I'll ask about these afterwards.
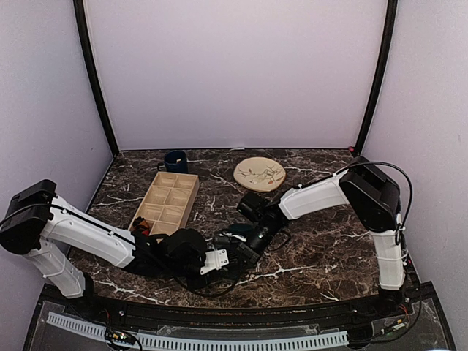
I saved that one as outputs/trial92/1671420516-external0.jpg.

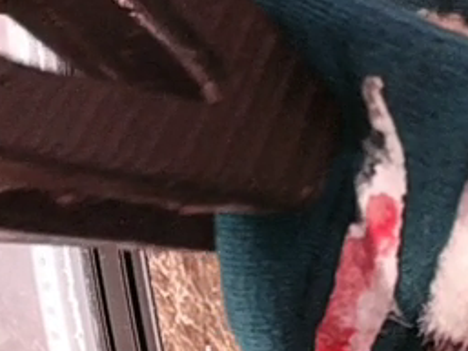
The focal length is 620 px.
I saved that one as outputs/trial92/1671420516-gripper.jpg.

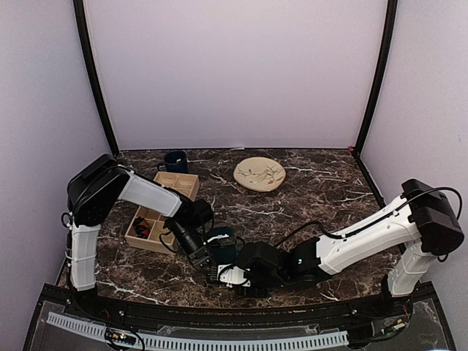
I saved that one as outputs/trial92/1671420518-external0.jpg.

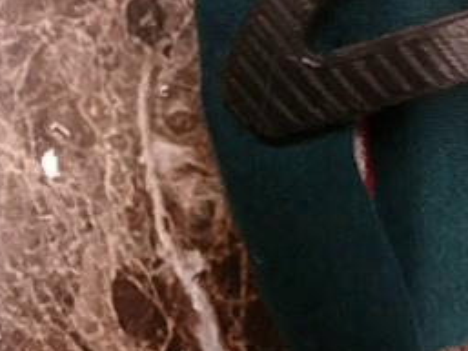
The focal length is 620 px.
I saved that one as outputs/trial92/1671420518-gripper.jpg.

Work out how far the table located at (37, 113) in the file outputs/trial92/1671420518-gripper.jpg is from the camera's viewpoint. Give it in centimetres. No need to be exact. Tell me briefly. Somewhere near 11 cm.
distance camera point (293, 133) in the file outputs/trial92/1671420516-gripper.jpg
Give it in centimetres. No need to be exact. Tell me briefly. Roughly 7 cm.
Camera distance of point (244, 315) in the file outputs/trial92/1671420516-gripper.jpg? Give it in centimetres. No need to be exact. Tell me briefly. It's 8 cm away.
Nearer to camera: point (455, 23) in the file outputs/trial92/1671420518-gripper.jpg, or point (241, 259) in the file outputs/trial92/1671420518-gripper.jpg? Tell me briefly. Closer: point (455, 23) in the file outputs/trial92/1671420518-gripper.jpg
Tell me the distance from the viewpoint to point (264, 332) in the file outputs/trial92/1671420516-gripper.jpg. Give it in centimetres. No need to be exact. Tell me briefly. That's 8 cm.
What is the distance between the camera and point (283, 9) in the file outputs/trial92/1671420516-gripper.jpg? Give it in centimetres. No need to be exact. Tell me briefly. Around 7 cm.
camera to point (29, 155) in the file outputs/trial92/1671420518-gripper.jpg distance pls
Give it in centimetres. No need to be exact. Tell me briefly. Maybe 11 cm.
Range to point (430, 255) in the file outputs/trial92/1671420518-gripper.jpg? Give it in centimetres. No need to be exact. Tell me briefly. Its depth is about 12 cm.
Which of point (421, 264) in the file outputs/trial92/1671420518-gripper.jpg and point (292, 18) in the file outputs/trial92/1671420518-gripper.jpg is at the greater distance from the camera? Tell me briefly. It's point (421, 264) in the file outputs/trial92/1671420518-gripper.jpg.
